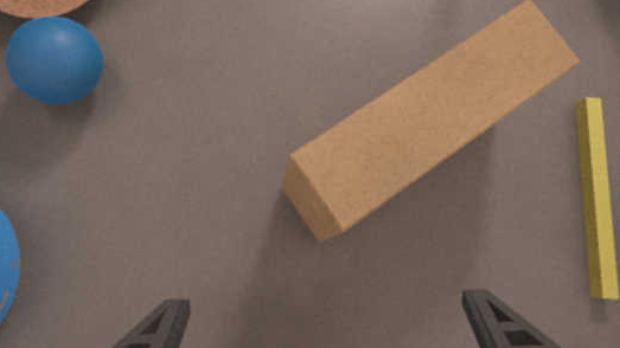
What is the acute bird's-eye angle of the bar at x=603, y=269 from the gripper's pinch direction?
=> 86°
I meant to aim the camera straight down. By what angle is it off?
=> 11°
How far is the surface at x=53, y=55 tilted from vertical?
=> 67°
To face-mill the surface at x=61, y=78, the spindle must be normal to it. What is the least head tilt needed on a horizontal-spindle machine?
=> 39°
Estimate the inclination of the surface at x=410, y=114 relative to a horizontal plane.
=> 0°
